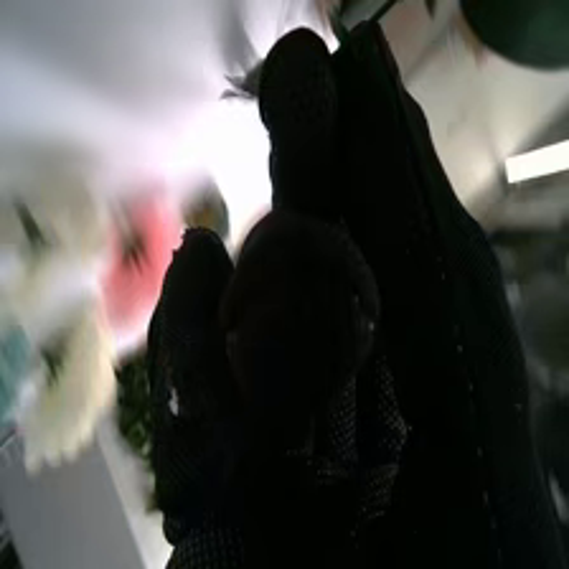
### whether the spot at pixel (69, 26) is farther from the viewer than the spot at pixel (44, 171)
nope

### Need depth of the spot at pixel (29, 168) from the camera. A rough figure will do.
11 cm

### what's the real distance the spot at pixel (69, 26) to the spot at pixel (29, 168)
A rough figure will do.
4 cm

